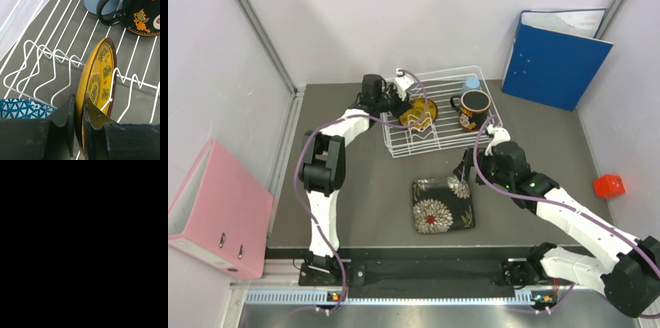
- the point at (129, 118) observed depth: 227 mm
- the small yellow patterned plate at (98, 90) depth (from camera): 192 mm
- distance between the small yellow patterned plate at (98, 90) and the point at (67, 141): 127 mm
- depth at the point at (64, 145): 62 mm
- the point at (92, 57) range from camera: 124 mm
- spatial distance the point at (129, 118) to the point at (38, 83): 185 mm
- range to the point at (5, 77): 270 mm
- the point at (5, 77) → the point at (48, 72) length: 94 mm
